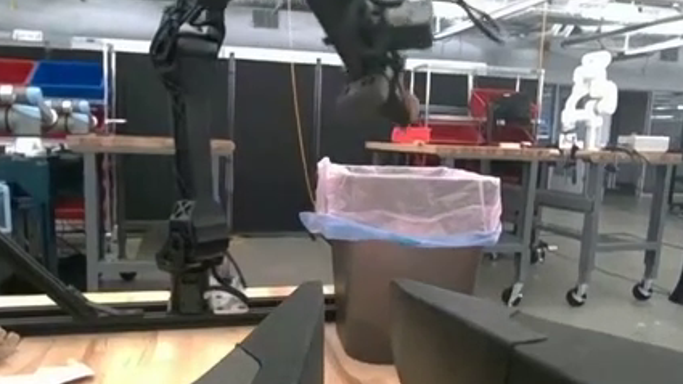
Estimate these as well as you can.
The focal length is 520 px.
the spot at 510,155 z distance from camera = 330.7 centimeters.
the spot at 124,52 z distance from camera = 492.1 centimeters.
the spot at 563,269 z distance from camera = 427.1 centimeters.
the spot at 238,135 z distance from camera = 492.8 centimeters.
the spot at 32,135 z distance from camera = 246.6 centimeters.
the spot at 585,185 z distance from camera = 344.3 centimeters.
